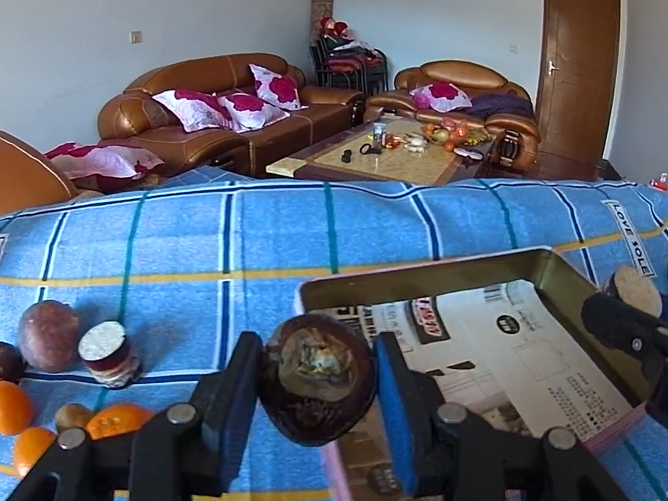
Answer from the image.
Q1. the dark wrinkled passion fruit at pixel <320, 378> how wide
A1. 37 millimetres

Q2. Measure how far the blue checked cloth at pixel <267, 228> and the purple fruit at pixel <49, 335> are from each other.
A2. 176 millimetres

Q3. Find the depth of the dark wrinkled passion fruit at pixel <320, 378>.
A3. 101 millimetres

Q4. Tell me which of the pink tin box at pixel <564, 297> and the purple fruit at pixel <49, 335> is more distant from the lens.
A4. The pink tin box

